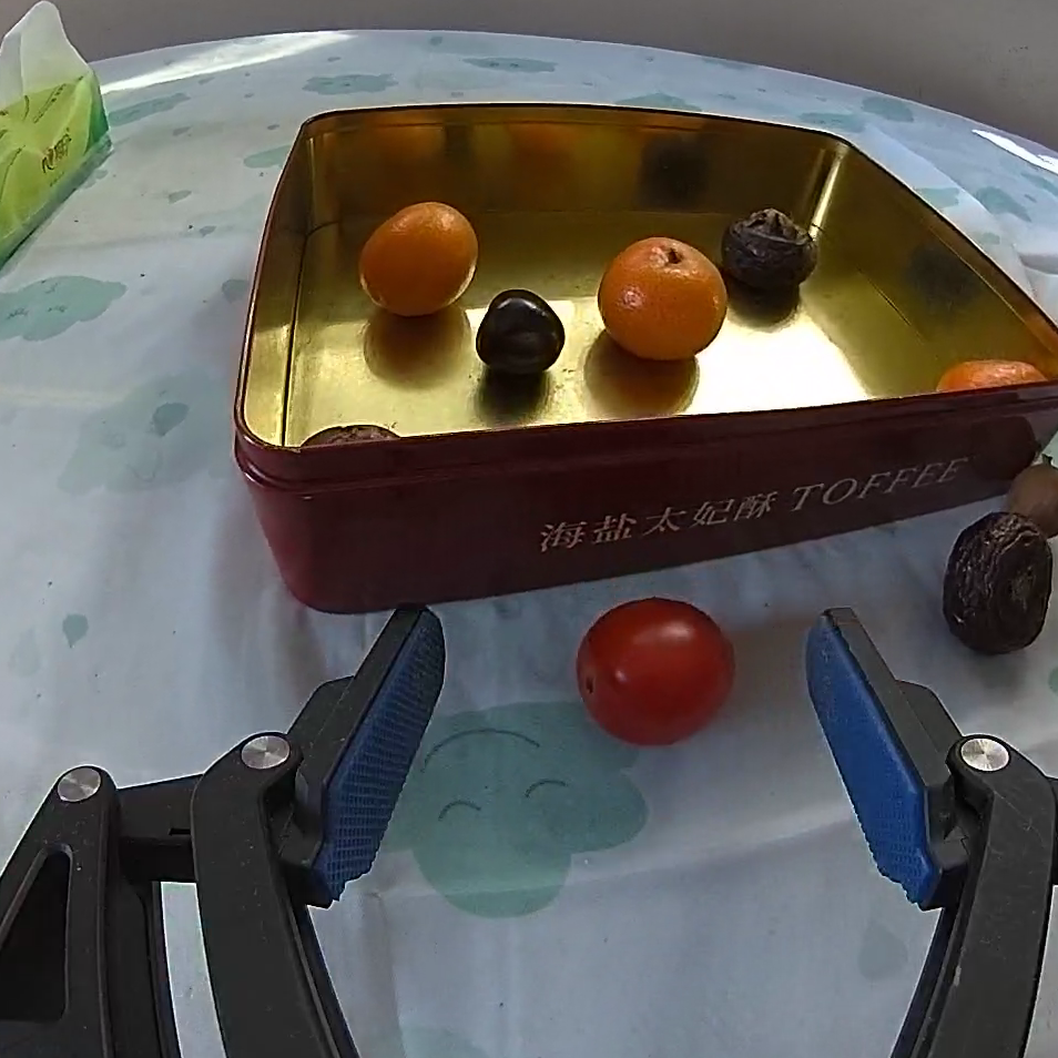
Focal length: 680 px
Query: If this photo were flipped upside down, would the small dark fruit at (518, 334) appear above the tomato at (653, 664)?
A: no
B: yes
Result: A: no
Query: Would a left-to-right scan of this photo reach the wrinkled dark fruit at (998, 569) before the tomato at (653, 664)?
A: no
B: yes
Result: A: no
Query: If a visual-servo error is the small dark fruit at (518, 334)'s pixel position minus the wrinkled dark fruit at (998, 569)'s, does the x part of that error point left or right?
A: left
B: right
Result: A: left
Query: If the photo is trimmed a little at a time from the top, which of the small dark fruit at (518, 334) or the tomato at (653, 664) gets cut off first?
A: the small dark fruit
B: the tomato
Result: A: the small dark fruit
